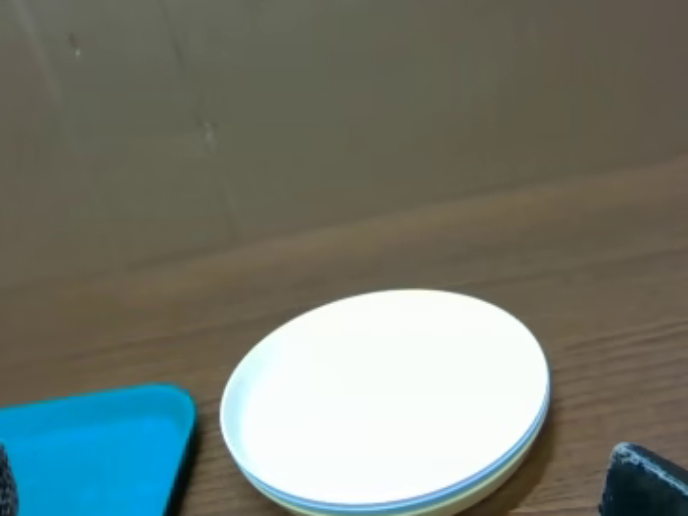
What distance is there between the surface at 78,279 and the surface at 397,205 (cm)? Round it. 36 cm
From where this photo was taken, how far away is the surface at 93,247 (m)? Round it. 0.66 m
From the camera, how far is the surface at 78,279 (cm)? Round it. 66 cm
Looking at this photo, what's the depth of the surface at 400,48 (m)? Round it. 0.56 m
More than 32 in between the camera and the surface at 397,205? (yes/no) no
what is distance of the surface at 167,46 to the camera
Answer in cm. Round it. 56 cm
